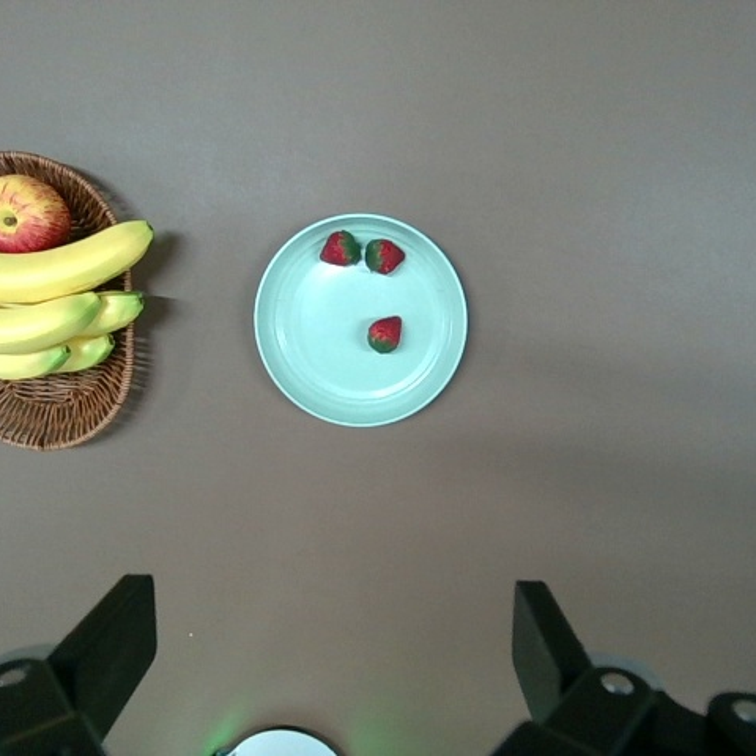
- range to the pale mint-green round shallow plate (centimetres): 59.0
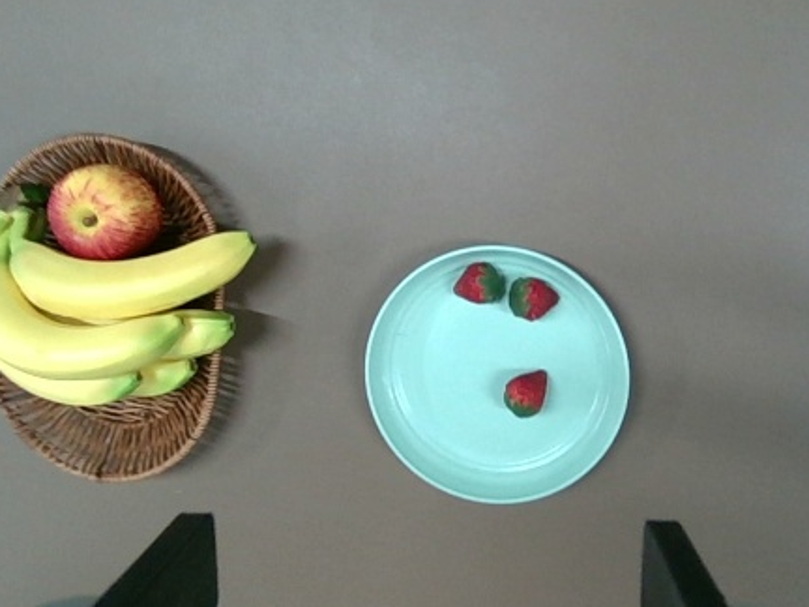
- range to the strawberry @ (480, 283) (centimetres): 52.7
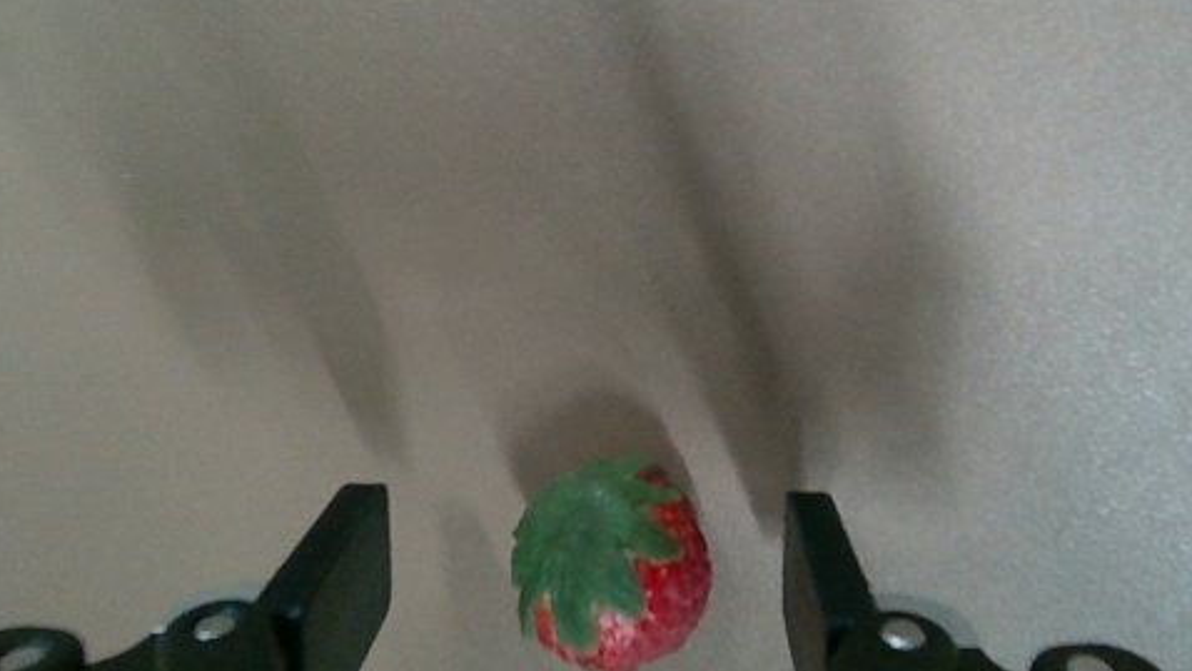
- range to the strawberry (centimetres): 14.5
